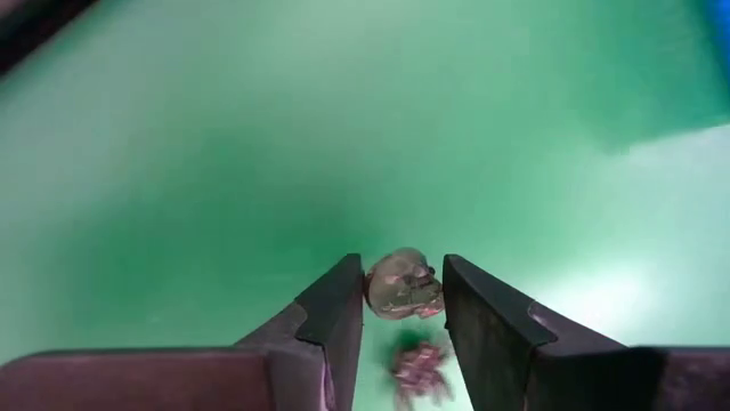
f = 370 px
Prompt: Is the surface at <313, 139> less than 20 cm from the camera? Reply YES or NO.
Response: YES

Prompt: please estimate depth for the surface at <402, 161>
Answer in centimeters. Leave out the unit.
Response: 11.0

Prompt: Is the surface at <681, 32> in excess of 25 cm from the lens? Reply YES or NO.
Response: NO

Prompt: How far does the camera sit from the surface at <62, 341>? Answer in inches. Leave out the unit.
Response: 3.3

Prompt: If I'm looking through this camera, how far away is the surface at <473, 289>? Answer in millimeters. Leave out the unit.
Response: 82

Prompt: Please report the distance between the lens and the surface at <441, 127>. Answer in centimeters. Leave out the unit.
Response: 11.3

